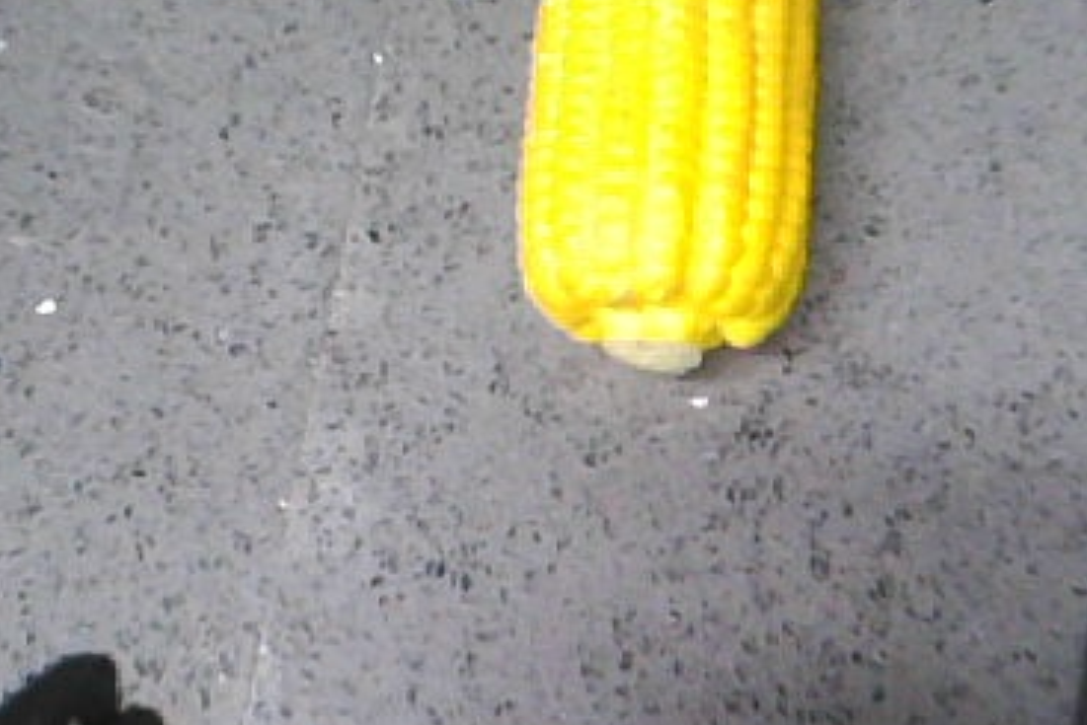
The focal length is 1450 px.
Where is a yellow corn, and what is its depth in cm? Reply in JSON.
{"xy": [670, 87], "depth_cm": 24.3}
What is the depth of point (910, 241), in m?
0.283
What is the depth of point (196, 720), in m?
0.261
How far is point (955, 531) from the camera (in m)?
0.266
